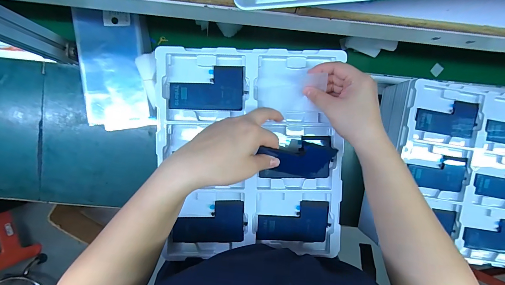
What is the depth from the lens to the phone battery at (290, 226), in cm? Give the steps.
Edges: (257, 219), (327, 223)
Real size across the line of sight ≈ 11.1 cm
Apparent size = √((327 − 257)² + (223 − 219)²) = 70 px
Focal length ≈ 240 px
Depth = focal length × real size ÷ apparent size = 240 × 11.1 ÷ 70 = 38.1 cm
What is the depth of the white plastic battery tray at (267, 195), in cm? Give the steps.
Edges: (205, 47), (205, 258)
Real size across the line of sight ≈ 32.1 cm
Apparent size = 258 − 47 = 211 px
Depth = focal length × real size ÷ apparent size = 240 × 32.1 ÷ 211 = 36.5 cm
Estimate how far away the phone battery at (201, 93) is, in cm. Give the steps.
Edges: (169, 87), (243, 87)
Real size across the line of sight ≈ 11.2 cm
Apparent size = 243 − 169 = 74 px
Depth = focal length × real size ÷ apparent size = 240 × 11.2 ÷ 74 = 36.3 cm
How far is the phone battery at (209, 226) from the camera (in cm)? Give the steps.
Edges: (173, 226), (244, 225)
Real size across the line of sight ≈ 11.1 cm
Apparent size = √((244 − 173)² + (226 − 225)²) = 71 px
Depth = focal length × real size ÷ apparent size = 240 × 11.1 ÷ 71 = 37.5 cm
